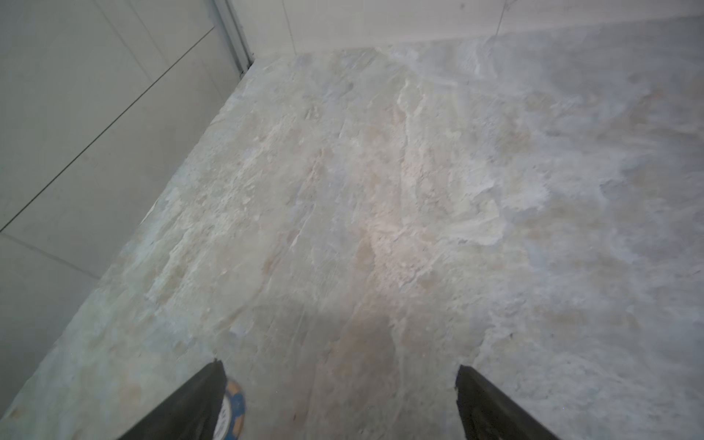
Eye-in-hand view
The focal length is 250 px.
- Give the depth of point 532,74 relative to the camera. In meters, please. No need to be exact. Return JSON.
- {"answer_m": 0.26}
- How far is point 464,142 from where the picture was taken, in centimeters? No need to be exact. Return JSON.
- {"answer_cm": 23}
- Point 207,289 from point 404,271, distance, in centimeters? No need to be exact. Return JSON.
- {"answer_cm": 15}
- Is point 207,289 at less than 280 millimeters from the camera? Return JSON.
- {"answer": true}
